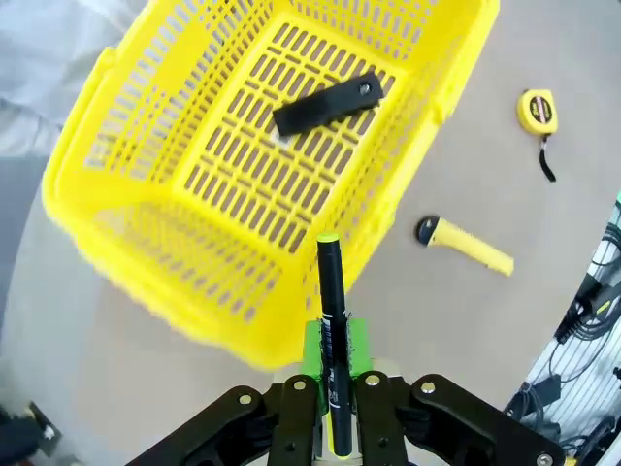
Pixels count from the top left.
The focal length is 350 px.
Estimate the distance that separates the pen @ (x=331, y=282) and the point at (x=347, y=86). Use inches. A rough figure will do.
11 inches
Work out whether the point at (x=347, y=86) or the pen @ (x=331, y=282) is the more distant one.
the point at (x=347, y=86)
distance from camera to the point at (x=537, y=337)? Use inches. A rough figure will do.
16 inches
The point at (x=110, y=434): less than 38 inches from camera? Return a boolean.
true
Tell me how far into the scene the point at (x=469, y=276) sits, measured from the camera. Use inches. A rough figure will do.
16 inches
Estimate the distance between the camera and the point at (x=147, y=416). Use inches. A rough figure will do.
18 inches
